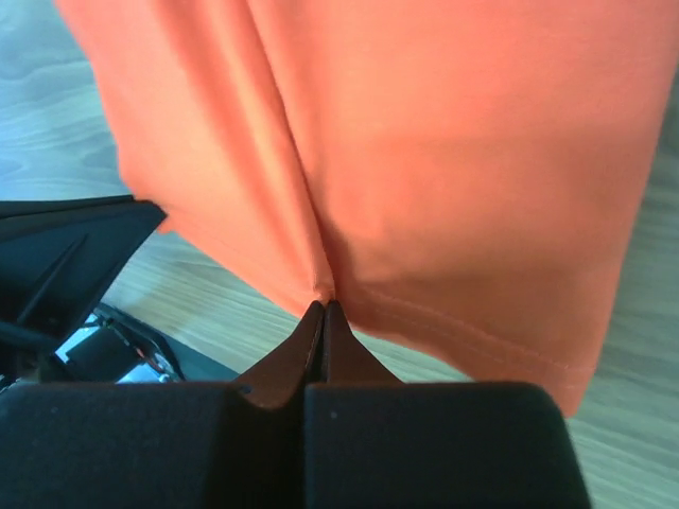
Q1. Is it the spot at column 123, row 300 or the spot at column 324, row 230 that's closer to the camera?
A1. the spot at column 324, row 230

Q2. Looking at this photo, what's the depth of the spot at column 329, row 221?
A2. 13.8 cm

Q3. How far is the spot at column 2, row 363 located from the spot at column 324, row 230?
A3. 15.9 cm

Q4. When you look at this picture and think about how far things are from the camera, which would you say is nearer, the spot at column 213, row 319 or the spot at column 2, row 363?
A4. the spot at column 2, row 363

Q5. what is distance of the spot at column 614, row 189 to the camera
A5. 8.1 cm

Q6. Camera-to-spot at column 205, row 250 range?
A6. 21.4 cm

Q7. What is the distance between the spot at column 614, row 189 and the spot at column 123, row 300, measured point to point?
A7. 43.9 cm

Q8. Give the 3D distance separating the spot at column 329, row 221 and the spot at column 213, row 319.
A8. 17.9 cm

